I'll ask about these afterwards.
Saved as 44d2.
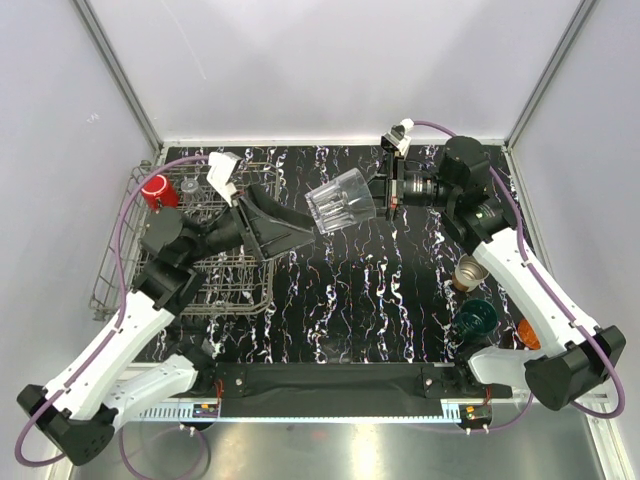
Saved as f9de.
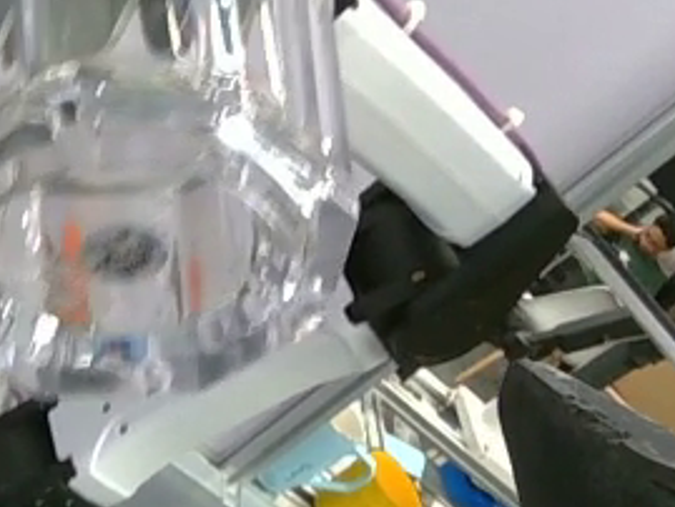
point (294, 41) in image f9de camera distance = 5.5 inches.
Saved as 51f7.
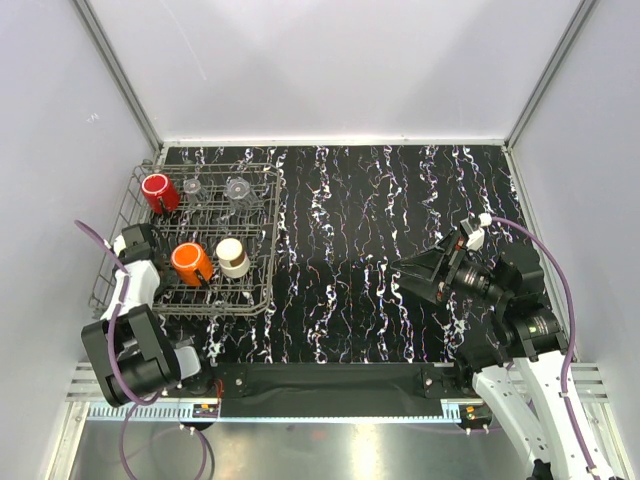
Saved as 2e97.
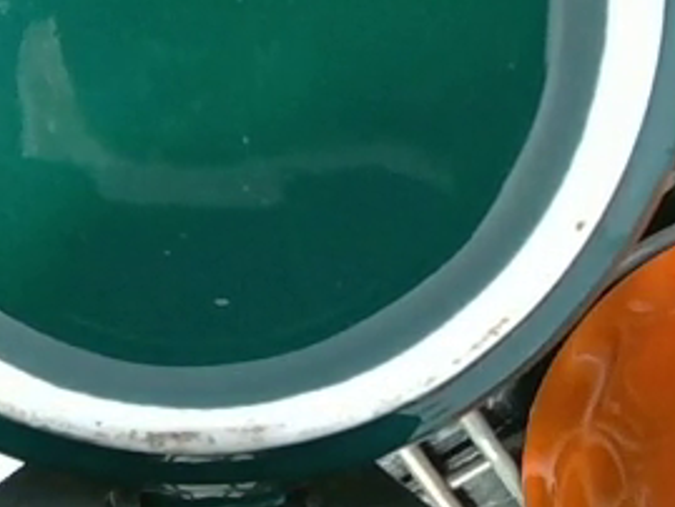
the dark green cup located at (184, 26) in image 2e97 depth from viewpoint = 3.3 inches.
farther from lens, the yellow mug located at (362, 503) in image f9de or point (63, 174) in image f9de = The yellow mug located at (362, 503) in image f9de.
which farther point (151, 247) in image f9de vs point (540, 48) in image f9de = Point (540, 48) in image f9de.
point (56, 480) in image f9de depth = 21.4 inches.
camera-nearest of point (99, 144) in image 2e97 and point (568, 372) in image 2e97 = Point (99, 144) in image 2e97.
